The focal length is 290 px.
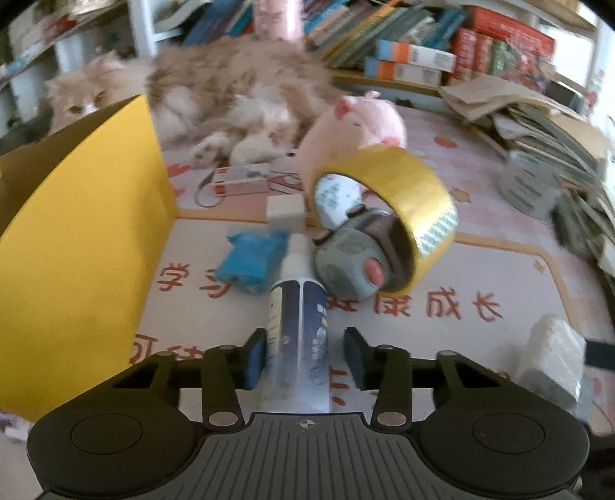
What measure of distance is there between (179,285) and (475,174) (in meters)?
0.342

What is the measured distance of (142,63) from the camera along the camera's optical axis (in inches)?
11.66

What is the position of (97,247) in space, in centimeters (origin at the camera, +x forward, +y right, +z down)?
(12.9, -11.9, -1.0)

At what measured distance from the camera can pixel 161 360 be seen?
0.085 metres

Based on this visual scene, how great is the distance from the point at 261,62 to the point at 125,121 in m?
0.246

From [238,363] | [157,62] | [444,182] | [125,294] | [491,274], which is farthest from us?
[157,62]

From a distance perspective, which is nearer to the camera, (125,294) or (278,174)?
(125,294)

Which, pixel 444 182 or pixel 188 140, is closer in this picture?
pixel 444 182

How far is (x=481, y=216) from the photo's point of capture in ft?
0.808

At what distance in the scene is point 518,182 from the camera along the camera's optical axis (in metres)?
0.245

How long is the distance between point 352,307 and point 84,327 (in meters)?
0.162

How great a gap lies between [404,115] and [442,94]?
3.91 inches

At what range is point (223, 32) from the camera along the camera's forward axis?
0.446 meters

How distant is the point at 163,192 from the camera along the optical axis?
0.698 ft

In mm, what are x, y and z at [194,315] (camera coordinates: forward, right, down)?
(179, -76, 33)

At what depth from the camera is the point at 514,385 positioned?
0.203ft

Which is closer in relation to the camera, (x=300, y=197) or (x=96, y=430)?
(x=96, y=430)

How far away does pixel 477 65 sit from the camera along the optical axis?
441 millimetres

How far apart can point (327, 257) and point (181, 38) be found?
27.47 inches

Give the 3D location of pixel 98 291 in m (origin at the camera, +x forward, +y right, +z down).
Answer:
(0.129, -0.118, 0.015)

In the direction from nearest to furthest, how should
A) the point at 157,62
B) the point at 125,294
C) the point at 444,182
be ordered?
the point at 125,294 → the point at 444,182 → the point at 157,62

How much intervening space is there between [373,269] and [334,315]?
4.4cm

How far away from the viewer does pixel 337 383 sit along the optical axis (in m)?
0.152
